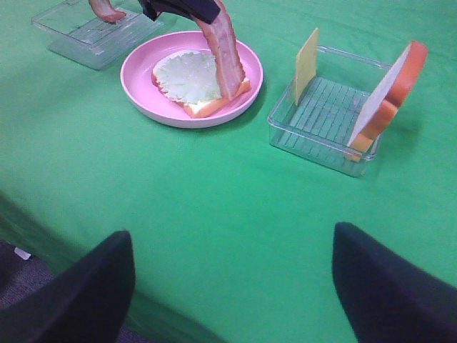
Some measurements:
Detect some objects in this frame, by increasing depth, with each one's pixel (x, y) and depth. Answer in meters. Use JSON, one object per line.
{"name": "bread slice", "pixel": [380, 108], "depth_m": 0.388}
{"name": "bread slice", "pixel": [199, 108], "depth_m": 0.481}
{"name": "clear plastic tray", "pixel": [318, 129], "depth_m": 0.491}
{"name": "white lettuce slice", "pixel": [186, 76], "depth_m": 0.512}
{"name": "yellow cheese slice", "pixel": [305, 67], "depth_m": 0.516}
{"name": "pink plate", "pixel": [136, 71], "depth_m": 0.541}
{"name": "clear plastic tray", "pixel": [71, 29], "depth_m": 0.631}

